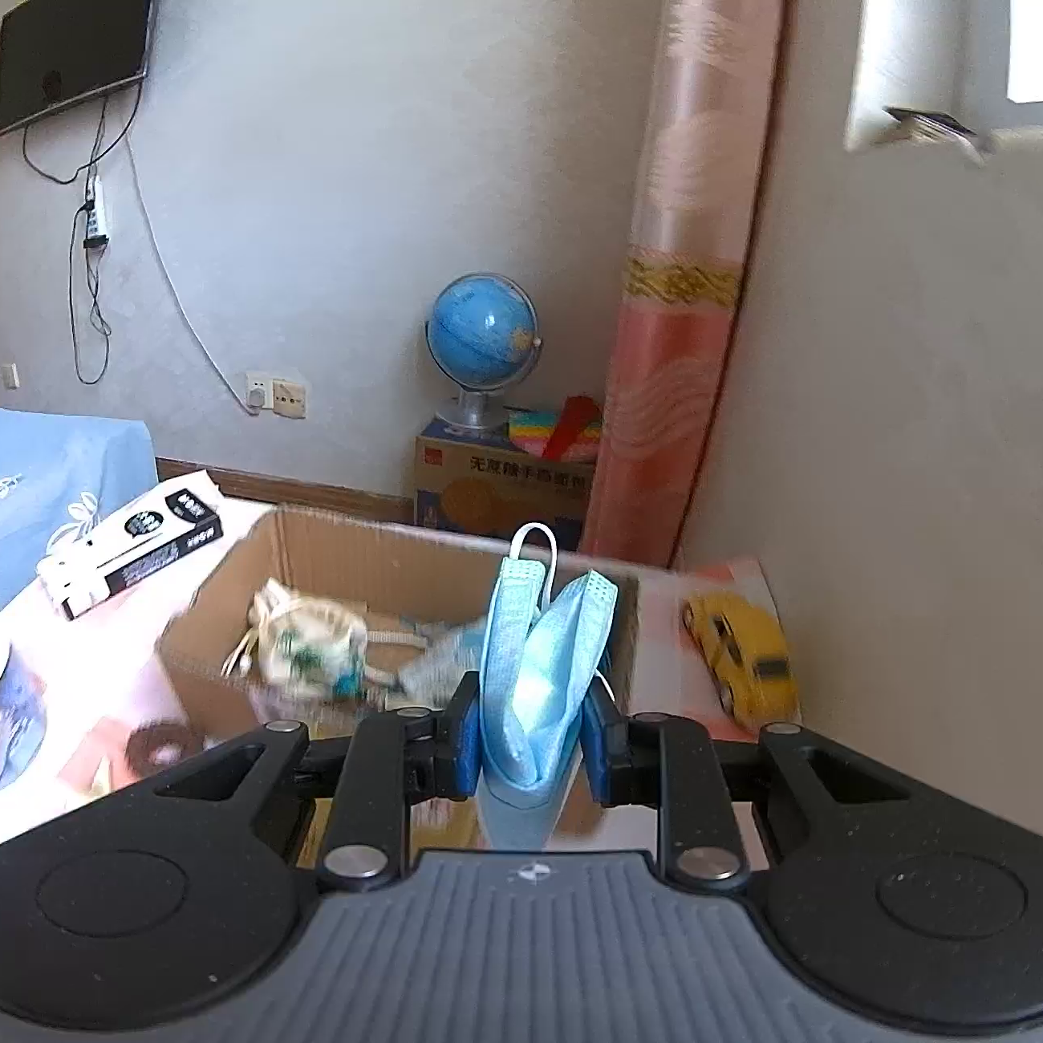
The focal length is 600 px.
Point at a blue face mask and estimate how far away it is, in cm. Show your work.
Position in the image: (543, 650)
Opposite edges: (481, 677), (583, 701)
Span in pixels = sqrt((583 - 481)**2 + (701 - 677)**2) = 105 px
Actual span ~ 2.2 cm
Distance from the camera = focal length * actual span / span in pixels = 600 * 2.2 / 105 = 12.6 cm
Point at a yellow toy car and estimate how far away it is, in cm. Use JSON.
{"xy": [739, 639], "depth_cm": 34.9}
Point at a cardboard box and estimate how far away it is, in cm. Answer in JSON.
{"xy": [480, 487], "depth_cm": 107.3}
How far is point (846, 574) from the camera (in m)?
0.330
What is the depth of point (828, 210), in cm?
40.9
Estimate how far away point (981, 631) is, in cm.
19.1
